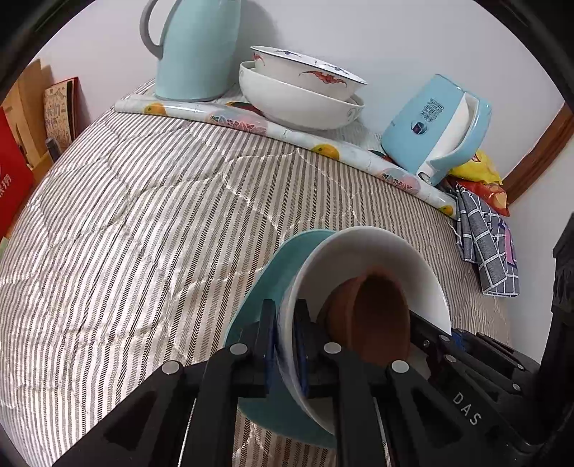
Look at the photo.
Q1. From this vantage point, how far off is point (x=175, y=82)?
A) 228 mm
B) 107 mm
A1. A

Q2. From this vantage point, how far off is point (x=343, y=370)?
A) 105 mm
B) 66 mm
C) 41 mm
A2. B

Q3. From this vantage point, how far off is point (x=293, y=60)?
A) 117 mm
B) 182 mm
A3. B

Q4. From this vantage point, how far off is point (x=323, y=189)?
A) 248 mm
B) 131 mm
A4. A

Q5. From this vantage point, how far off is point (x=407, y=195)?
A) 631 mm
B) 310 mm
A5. B

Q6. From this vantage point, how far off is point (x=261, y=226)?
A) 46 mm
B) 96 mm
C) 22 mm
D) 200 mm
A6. D

